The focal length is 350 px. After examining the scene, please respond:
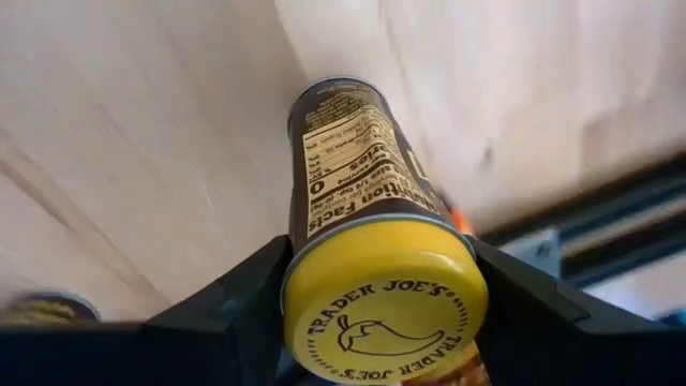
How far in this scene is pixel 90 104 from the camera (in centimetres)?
16.4

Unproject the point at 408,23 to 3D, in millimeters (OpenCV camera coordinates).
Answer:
(32, -82, 167)

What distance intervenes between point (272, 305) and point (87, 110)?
0.155 metres

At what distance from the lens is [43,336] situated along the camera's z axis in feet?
0.114

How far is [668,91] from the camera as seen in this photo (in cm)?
20.8

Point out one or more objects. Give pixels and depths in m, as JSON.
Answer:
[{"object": "yellow lid", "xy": [372, 228], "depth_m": 0.074}]

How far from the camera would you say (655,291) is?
0.956ft

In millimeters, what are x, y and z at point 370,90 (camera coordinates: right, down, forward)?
(12, -45, 153)

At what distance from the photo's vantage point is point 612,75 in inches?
7.76

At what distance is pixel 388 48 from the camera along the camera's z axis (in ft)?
0.564

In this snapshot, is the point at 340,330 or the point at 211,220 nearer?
the point at 340,330

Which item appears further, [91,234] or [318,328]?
[91,234]

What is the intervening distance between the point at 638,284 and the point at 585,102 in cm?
18.0

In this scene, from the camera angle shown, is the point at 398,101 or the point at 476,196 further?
the point at 476,196

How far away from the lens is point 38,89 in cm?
15.7

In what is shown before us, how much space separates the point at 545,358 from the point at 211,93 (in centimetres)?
16.7

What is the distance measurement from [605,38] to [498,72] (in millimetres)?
61

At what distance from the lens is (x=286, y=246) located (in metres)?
0.092
